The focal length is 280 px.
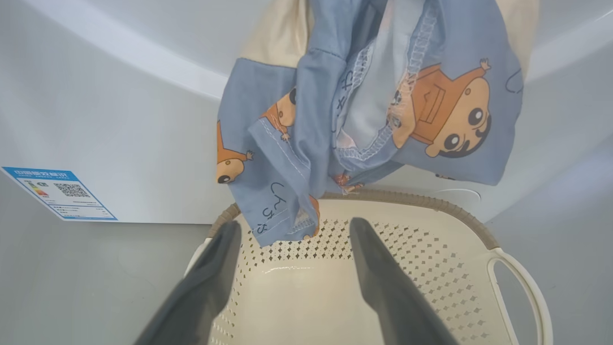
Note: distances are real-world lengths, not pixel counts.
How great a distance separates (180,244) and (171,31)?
283 mm

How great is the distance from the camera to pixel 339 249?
36.3cm

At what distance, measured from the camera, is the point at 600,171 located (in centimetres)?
59.9

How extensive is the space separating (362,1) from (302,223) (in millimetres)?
138

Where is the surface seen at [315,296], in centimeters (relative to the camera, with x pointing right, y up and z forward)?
(1.1, -16.0, 35.3)

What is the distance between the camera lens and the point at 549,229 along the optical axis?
18.88 inches

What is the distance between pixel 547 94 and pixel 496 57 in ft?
0.365

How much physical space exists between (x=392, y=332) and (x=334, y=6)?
141 millimetres

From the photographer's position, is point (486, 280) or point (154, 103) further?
point (486, 280)

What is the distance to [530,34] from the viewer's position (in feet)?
0.499

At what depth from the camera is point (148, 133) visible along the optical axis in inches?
8.64

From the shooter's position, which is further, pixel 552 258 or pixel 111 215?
pixel 552 258

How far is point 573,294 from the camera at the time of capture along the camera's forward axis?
413 mm

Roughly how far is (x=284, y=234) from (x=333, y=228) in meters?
0.134

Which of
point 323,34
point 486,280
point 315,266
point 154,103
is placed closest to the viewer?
point 323,34

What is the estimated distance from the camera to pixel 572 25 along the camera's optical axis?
18.0 cm

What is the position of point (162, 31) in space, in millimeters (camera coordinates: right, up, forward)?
(-92, 90, 173)

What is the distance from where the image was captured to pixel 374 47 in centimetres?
14.3

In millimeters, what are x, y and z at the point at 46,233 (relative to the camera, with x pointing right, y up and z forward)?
(-343, -81, 343)

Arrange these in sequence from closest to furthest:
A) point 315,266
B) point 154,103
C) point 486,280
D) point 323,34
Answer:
point 323,34, point 154,103, point 486,280, point 315,266

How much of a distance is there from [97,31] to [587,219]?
765 millimetres

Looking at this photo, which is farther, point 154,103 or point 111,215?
point 111,215

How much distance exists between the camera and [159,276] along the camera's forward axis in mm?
342
